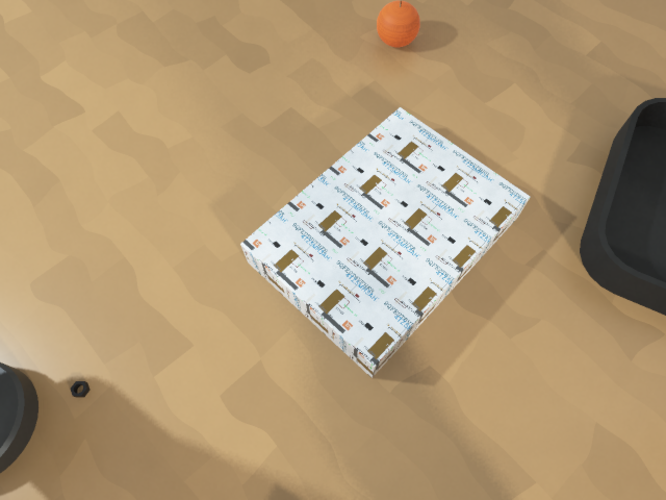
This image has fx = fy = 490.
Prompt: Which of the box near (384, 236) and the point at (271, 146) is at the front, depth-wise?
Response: the box near (384, 236)

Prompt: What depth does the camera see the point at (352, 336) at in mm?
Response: 522 mm

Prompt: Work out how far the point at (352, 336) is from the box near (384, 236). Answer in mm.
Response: 126 mm

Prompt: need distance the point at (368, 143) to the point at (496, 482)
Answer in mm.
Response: 418 mm

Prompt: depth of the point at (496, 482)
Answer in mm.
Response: 504 mm

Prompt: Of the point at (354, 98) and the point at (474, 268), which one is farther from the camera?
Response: the point at (354, 98)

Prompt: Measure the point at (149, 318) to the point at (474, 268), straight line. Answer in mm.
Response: 399 mm

